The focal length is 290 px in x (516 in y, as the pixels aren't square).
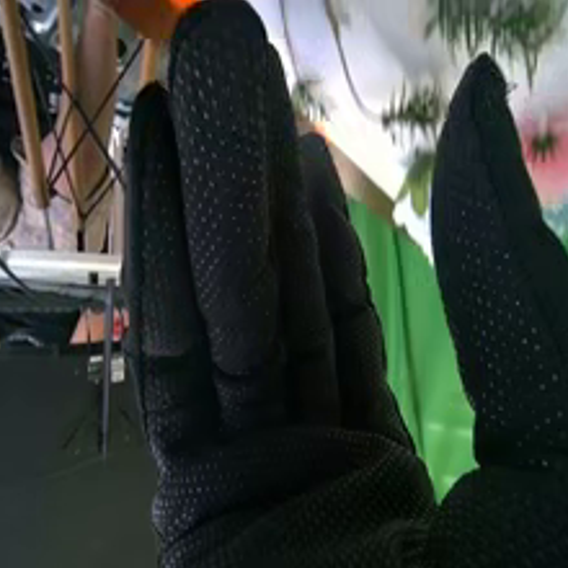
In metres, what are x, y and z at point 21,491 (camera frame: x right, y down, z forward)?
(-0.527, 0.235, 0.588)

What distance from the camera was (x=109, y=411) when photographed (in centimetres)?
68.4

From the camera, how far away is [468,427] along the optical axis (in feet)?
3.857

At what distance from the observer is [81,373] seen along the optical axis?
672 millimetres

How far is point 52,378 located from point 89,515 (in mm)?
187

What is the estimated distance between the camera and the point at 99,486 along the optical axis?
65.0 centimetres

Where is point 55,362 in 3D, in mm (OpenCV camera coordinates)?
(-511, 99, 651)

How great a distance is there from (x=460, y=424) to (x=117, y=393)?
4.090 feet

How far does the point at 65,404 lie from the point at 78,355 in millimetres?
65

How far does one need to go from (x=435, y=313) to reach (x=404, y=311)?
130 mm

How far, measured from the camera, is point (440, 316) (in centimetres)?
125.6

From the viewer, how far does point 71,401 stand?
65.2 cm

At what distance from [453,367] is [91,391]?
128.1 cm

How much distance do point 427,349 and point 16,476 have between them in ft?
4.463

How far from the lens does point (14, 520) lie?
22.65 inches

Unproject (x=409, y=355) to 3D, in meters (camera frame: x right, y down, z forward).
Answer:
(0.570, 0.182, 1.320)

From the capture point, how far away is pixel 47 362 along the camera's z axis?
0.643 meters

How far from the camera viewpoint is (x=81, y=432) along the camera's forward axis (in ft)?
2.135
